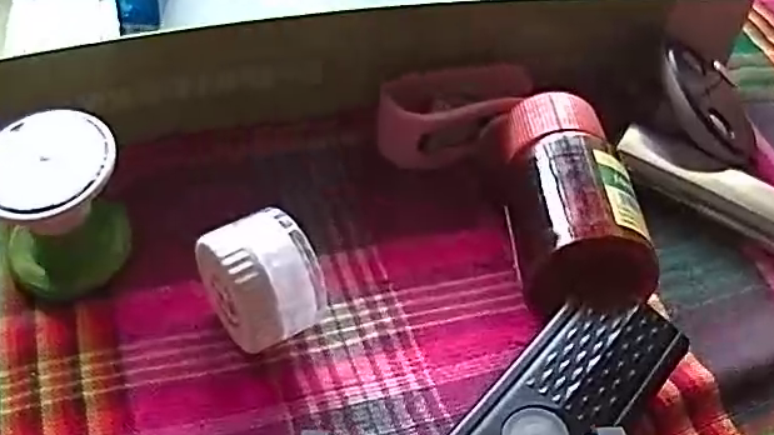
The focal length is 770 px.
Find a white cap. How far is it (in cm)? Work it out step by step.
Pixel: (261, 279)
Endpoints: (236, 221), (292, 337)
Size in the image = sqrt((292 - 236)**2 + (337 - 221)**2) = 129 px
Physical size ~ 2.7 cm
Distance = focal length * physical size / size in the image = 770 * 2.7 / 129 = 16.1 cm
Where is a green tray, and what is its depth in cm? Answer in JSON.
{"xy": [361, 85], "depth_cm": 21.4}
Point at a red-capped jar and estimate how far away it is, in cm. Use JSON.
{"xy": [574, 204], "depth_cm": 16.9}
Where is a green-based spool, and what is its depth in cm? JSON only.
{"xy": [55, 204], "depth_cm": 14.6}
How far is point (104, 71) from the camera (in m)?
0.179
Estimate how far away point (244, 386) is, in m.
0.160
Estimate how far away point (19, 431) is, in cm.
14.3
